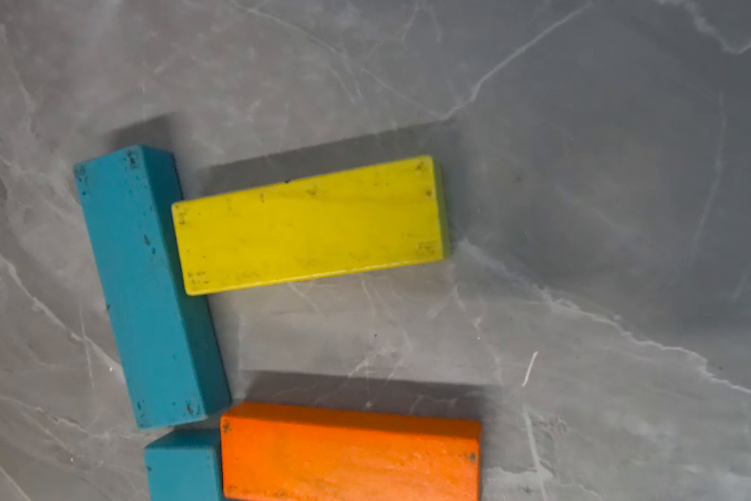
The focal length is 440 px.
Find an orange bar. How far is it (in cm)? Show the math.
Pixel: (305, 458)
Endpoints: (221, 454), (479, 475)
Size in the image = √((479 - 221)² + (475 - 454)²) = 259 px
True size ≈ 9.0 cm
Depth = focal length · true size / size in the image = 440 · 9.0 / 259 = 15.3 cm
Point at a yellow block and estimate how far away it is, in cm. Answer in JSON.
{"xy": [353, 220], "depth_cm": 13.5}
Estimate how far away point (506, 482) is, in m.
0.152
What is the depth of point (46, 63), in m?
0.166
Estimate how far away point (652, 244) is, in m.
0.134
